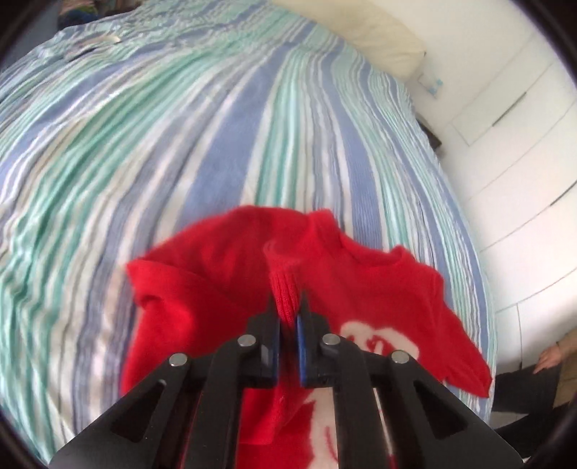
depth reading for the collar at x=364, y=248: 239 mm.
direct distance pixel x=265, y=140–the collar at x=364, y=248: 188 mm.
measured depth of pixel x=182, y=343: 116 mm.
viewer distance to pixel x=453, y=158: 1286 mm.
